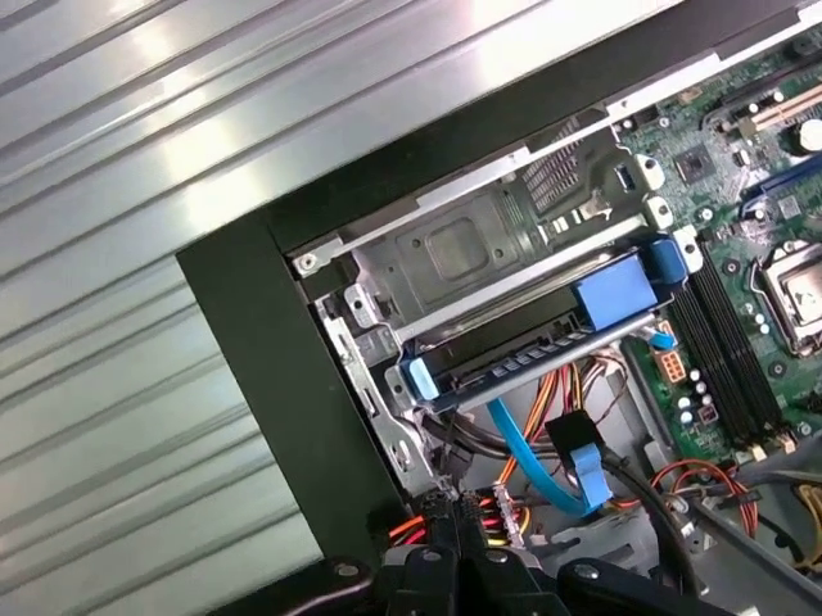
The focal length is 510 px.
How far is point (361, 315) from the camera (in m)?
0.20
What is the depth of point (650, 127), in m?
0.34
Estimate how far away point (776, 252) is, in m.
0.34
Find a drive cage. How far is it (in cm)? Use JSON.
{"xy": [448, 252], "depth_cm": 35.7}
